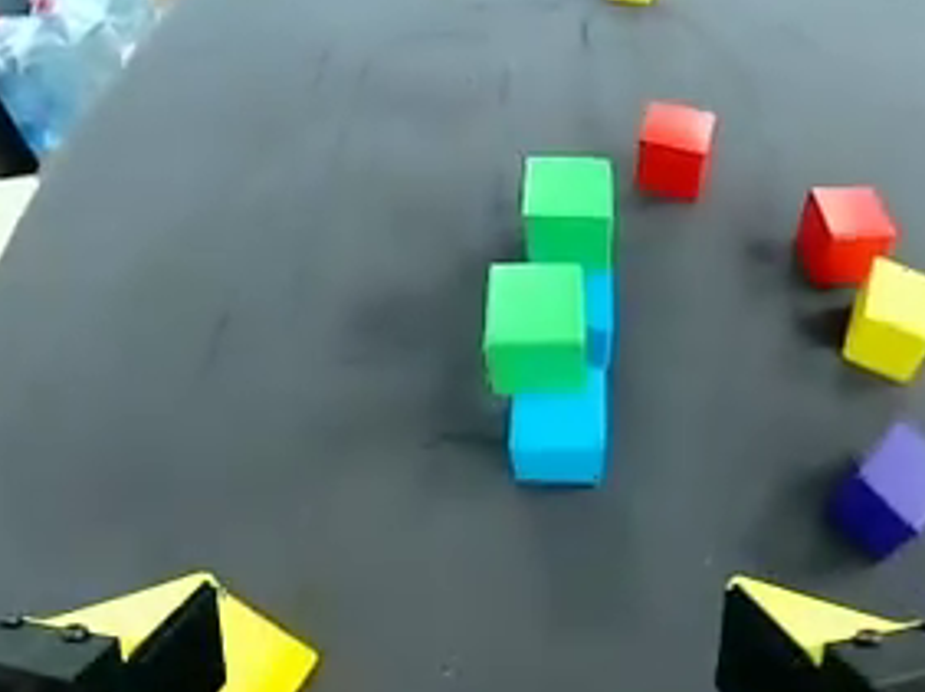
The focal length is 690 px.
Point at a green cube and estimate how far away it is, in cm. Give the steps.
Location: (536, 339)
Endpoints: (534, 264), (534, 391)
Apparent size = 391 - 264 = 127 px
Real size ≈ 4.0 cm
Depth = focal length * real size / apparent size = 690 * 4.0 / 127 = 21.7 cm
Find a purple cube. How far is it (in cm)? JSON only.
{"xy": [883, 503], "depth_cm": 18.4}
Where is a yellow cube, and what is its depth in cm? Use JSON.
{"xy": [890, 336], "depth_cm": 22.2}
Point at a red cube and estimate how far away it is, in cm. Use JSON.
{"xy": [674, 159], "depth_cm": 28.8}
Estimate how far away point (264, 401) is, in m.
0.269
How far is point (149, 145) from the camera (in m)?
0.389
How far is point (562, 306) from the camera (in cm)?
20.5
